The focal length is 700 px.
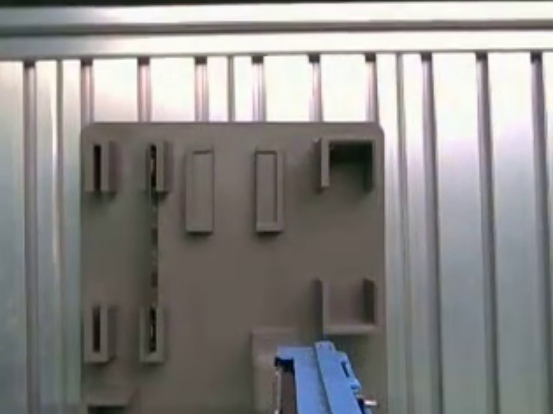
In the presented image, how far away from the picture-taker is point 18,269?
47.8 centimetres

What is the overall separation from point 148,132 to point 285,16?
124 mm

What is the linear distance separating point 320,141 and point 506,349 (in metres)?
0.20

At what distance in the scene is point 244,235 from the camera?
0.47 meters

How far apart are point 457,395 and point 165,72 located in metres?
0.30

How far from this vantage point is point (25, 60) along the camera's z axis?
1.578 feet

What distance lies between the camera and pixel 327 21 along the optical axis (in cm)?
48.4

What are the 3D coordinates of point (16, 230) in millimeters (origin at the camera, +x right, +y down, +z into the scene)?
(-178, 16, 478)

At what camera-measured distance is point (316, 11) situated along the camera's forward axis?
484 mm

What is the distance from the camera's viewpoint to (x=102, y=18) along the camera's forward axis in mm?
481

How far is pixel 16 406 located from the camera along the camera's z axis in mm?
476

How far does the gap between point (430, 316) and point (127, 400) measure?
21.2cm

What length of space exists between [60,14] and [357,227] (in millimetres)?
251

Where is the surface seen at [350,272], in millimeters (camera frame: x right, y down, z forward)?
(50, 45, 473)

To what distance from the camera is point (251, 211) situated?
469mm

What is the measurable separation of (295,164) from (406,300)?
4.85 inches

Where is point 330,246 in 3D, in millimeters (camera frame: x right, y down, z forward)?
(37, 27, 473)

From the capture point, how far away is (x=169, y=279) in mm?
469
